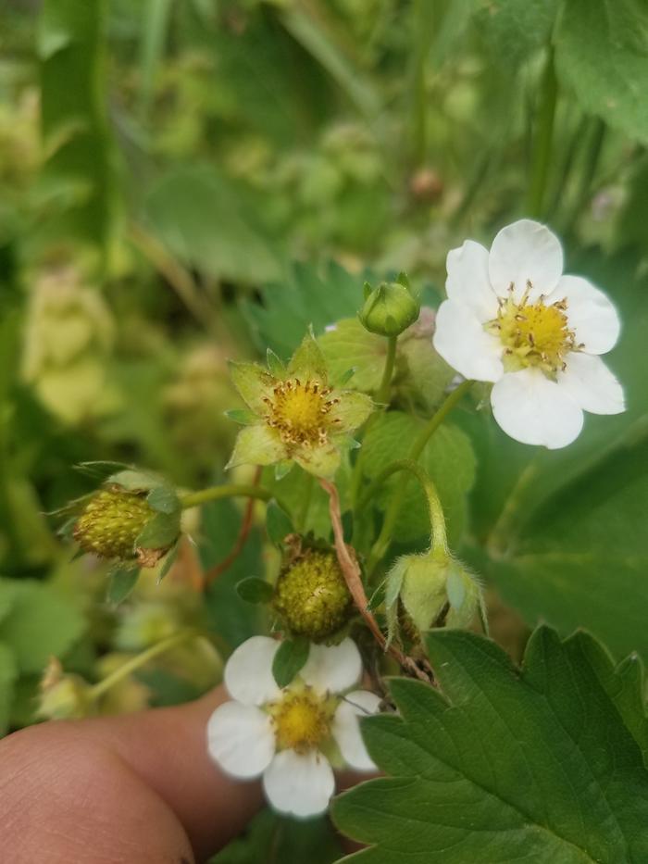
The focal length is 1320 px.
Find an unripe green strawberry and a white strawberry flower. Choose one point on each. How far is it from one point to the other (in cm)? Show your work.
Unripe green strawberry: pixel (313, 595), depth ≈ 13.3 cm
White strawberry flower: pixel (529, 334), depth ≈ 13.5 cm
Offset across the image ≈ 3.4 cm
Depth offset = 13.5 − 13.3 = 0.2 cm
Total distance = √(offset across the image² + depth offset²) = √(3.4² + 0.2²) = 3.4 cm
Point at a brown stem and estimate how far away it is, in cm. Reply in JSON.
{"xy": [358, 589], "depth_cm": 13.1}
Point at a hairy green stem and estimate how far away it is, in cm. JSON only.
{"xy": [411, 457], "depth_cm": 13.4}
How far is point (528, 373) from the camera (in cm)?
13.4
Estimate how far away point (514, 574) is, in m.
0.173
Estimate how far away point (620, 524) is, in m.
0.166
